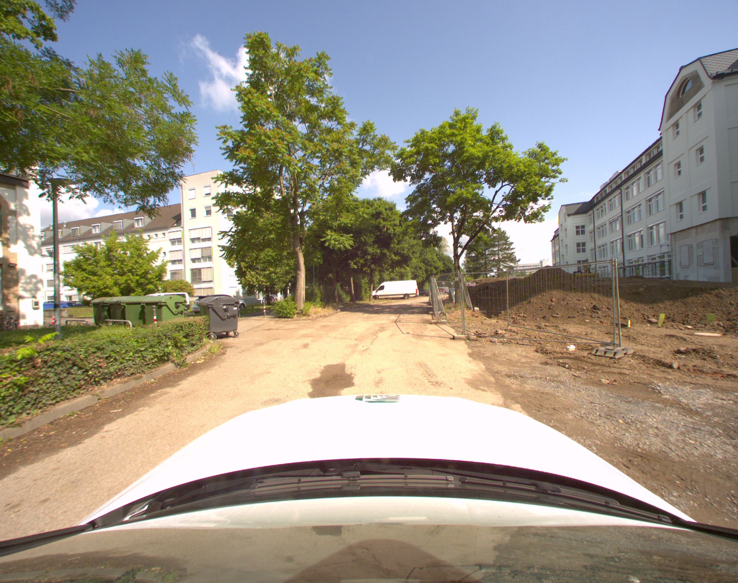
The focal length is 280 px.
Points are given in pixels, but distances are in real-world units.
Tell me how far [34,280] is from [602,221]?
75.2 metres

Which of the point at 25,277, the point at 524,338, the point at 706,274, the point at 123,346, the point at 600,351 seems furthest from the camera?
the point at 706,274

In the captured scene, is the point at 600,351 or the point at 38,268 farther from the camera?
the point at 38,268

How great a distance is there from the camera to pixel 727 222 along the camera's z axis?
2213 cm

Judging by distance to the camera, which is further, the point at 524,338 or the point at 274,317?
the point at 274,317

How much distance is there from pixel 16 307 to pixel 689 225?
4923cm

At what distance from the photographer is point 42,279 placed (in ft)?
49.7

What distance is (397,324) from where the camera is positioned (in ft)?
39.0

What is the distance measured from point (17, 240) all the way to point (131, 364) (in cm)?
1809

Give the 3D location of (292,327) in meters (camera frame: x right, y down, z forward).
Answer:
(-3.52, 1.59, 11.91)

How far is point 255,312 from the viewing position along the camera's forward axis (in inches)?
776

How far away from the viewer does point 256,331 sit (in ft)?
35.6

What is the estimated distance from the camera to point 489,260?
7075cm

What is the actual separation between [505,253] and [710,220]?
47149 millimetres

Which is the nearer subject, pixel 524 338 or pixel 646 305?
pixel 524 338

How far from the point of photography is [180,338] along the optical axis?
5.90 metres

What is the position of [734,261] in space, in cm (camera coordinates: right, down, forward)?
(3448, -270, 2640)

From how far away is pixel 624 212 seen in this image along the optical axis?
45.3 meters

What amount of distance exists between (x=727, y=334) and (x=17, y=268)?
28.8 metres

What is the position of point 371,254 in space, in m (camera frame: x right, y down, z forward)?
(-0.22, -3.33, 25.98)

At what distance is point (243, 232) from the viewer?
16364 mm

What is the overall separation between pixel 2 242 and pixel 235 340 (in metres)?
15.8

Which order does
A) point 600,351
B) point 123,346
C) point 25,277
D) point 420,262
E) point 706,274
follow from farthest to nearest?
point 420,262, point 706,274, point 25,277, point 600,351, point 123,346
